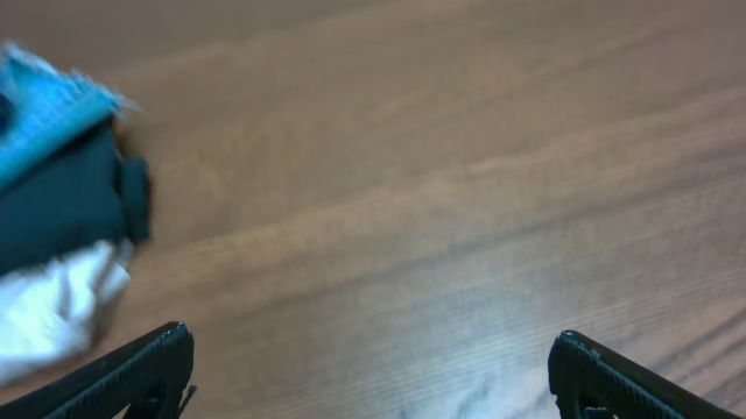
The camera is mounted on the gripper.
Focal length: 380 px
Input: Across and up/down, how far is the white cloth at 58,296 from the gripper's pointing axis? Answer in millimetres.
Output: 210 millimetres left, 89 millimetres down
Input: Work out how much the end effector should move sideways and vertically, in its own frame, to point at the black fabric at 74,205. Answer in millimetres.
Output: 214 millimetres left, 42 millimetres down
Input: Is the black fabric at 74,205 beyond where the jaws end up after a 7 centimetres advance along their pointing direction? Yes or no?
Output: yes
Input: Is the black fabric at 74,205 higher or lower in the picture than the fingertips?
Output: higher
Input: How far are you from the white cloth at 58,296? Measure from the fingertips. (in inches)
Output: approx. 10.3 inches
